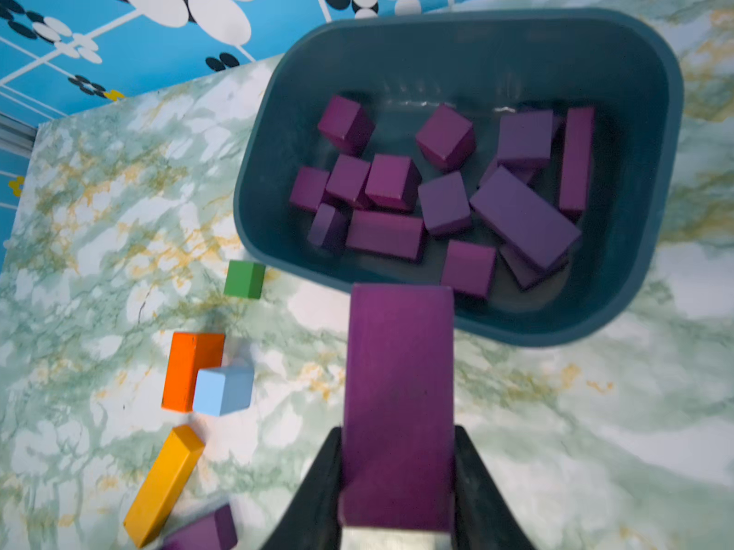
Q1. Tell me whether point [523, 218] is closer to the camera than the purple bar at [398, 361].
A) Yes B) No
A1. B

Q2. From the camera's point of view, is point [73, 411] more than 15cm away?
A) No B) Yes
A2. B

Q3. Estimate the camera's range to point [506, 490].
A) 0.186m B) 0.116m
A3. A

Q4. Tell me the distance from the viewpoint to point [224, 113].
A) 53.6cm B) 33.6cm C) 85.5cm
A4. B

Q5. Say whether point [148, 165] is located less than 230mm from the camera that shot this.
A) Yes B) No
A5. B

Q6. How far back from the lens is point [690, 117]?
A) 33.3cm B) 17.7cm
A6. B

